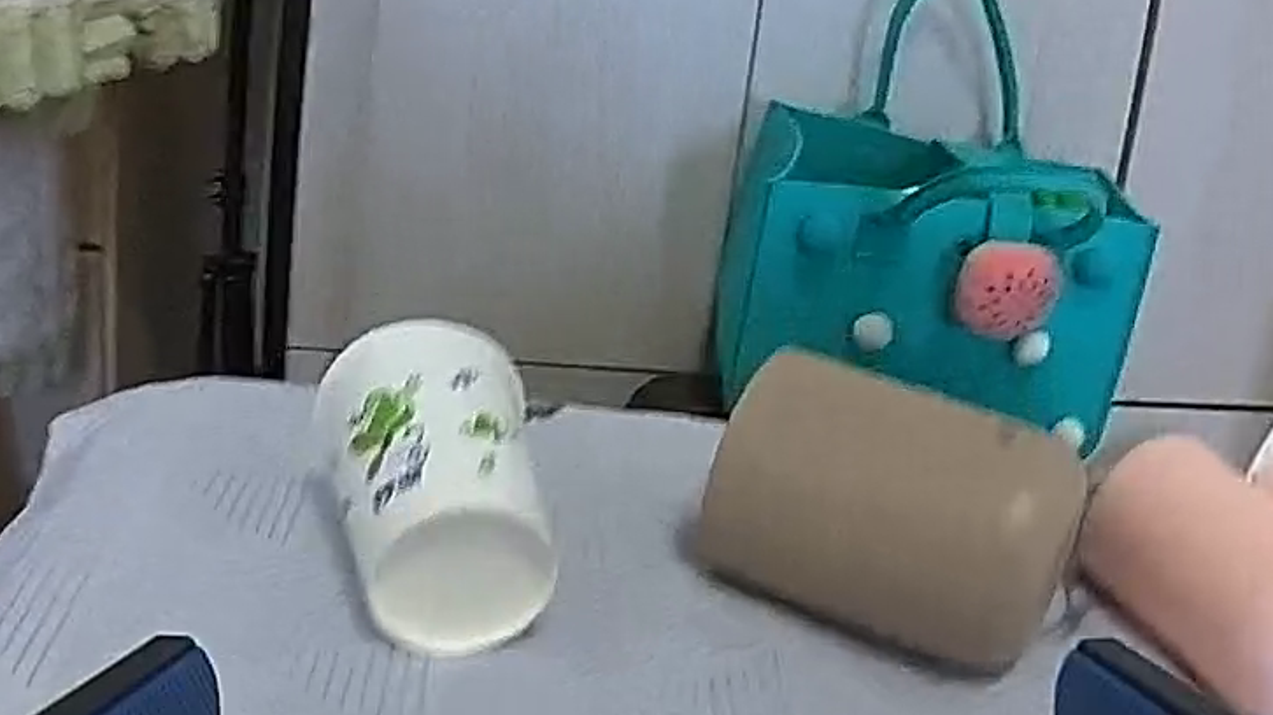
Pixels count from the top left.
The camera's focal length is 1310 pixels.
If you index the photo as a matrix with rows counted from the top, does the white cup sit in a later row than the beige matte cylindrical bottle at pixel (914, 516)?
no

Which way would a fan aimed from the white cup at the beige matte cylindrical bottle at pixel (914, 516) push the air, right or left as seen by the camera?
right

If the image is rotated 180 degrees, which side of the beige matte cylindrical bottle at pixel (914, 516) does the white cup end up on: right or left?
right

